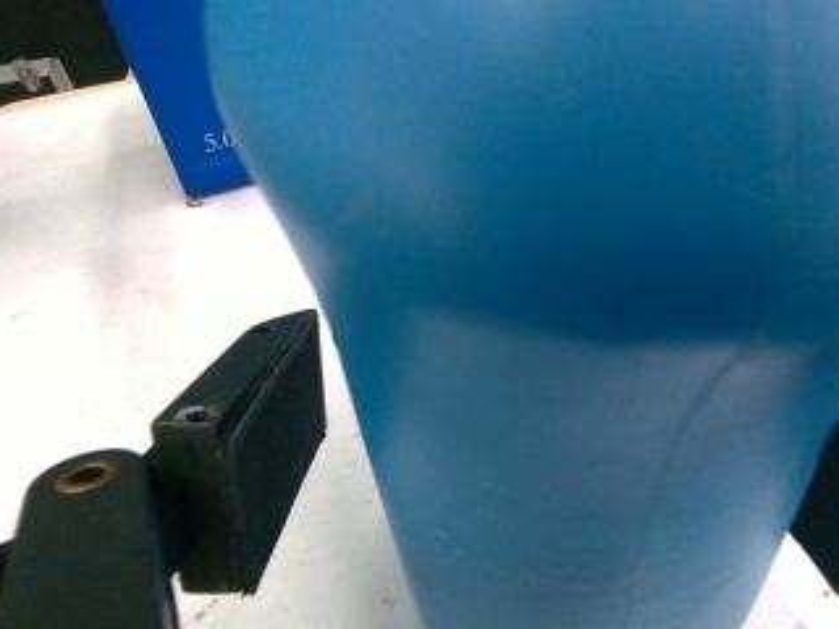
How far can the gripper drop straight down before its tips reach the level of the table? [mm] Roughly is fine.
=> ~82 millimetres.
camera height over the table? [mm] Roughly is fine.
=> ~166 millimetres.
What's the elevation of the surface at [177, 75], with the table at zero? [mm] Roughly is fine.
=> ~66 millimetres.
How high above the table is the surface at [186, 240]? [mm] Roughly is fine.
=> ~0 millimetres.
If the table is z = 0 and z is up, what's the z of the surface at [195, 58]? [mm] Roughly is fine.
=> ~73 millimetres.
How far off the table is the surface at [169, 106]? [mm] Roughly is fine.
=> ~53 millimetres.
